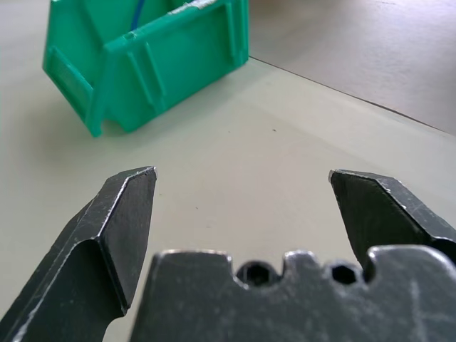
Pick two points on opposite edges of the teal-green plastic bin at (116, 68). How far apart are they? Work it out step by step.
Physical size ≈ 18.5 cm
Opposite edges: (43, 68), (236, 68)
Size in the image = 236 − 43 = 193 px
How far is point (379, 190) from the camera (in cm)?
7.3
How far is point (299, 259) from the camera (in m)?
0.055
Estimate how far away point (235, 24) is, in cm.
24.6
